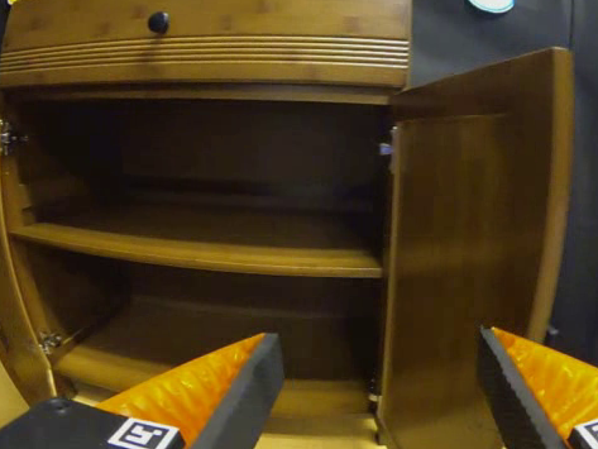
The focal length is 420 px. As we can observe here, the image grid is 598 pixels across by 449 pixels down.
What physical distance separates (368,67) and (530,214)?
0.940 ft

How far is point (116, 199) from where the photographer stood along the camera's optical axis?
2.673ft

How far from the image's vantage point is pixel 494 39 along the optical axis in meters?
0.871

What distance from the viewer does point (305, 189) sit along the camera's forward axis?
2.748 feet

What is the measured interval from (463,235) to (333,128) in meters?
0.602

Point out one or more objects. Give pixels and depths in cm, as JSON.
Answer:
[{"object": "round dark knob", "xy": [157, 24], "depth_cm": 37.7}]

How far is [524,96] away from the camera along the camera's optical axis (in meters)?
0.163

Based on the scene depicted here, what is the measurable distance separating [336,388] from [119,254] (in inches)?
17.13

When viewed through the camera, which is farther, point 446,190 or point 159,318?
point 159,318

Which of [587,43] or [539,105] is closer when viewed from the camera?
[539,105]

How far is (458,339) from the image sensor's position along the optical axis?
26.5 cm

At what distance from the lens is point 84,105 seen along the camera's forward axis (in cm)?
65.8

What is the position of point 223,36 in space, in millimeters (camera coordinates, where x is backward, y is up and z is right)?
(-389, 223, -90)

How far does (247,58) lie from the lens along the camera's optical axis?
393 millimetres

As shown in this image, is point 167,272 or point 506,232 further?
point 167,272

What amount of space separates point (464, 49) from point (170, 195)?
0.824 meters

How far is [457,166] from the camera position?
255 millimetres

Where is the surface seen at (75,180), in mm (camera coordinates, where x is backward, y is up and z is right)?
(-666, 71, -416)
